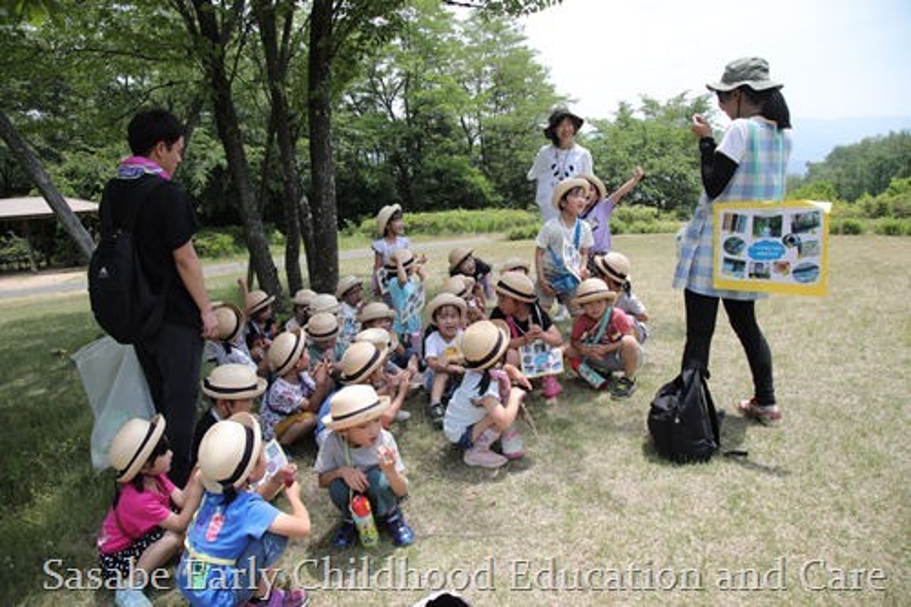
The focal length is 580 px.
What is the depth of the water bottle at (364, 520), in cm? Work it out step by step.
Edges: (357, 493), (371, 546)
Real span ≈ 28.9 cm
Span in the image = sqrt((371 - 357)^2 + (546 - 493)^2) = 55 px
Distance = focal length * real span / span in the image = 580 * 28.9 / 55 = 304.8 cm
